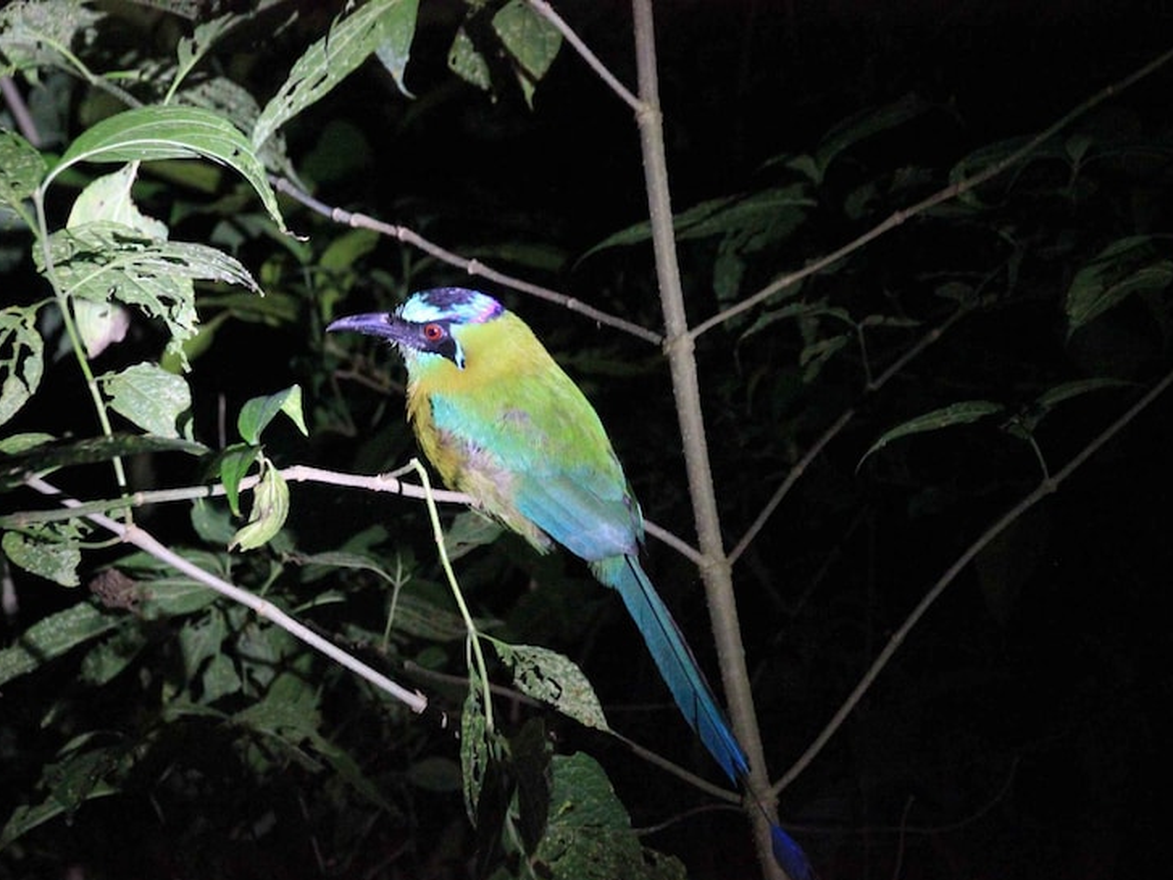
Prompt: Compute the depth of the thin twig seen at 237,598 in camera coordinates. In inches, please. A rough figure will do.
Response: Its depth is about 36in.

